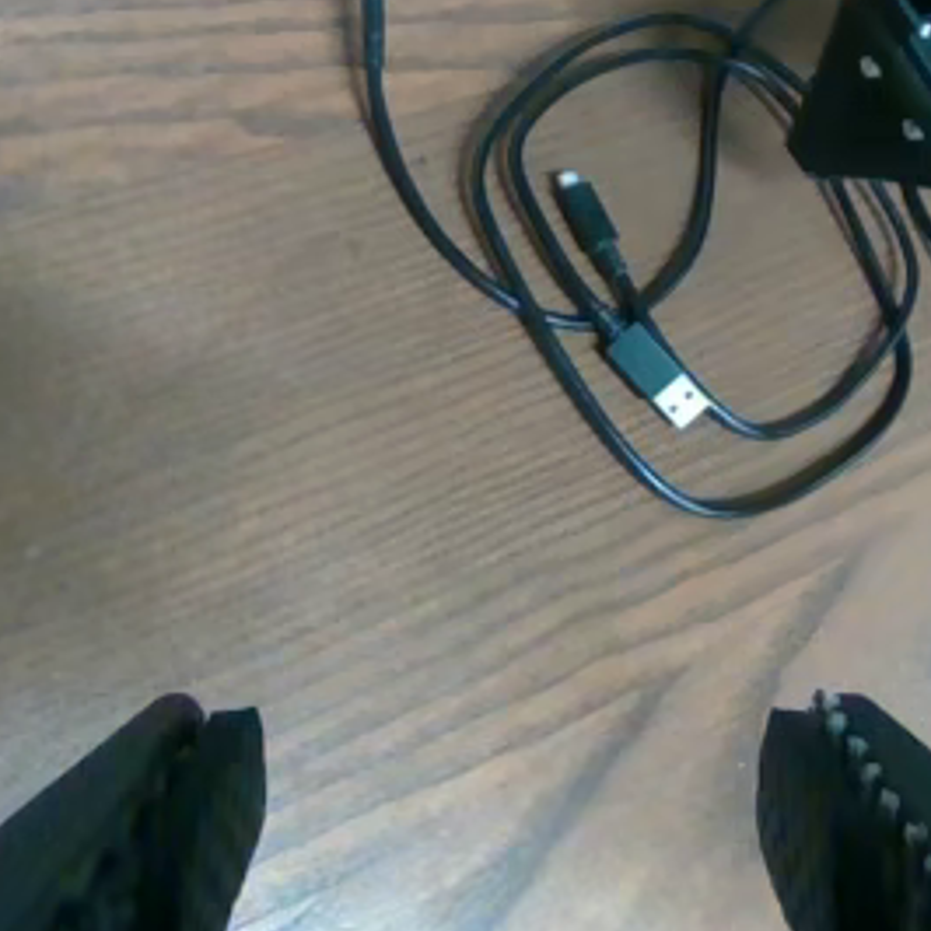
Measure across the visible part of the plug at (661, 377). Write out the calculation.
Physical span: about 3.4 cm
Edges: (620, 336), (699, 415)
Span in pixels = sqrt((699 - 620)^2 + (415 - 336)^2) = 112 px
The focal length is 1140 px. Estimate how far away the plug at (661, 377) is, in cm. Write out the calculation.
Distance from the camera = focal length * physical span / span in pixels = 1140 * 3.4 / 112 = 34.6 cm
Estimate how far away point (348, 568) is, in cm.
28.4
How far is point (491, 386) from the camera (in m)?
0.32
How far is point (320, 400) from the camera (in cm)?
29.7
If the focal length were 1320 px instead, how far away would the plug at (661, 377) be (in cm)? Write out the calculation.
Distance from the camera = focal length * physical span / span in pixels = 1320 * 3.4 / 112 = 40.1 cm
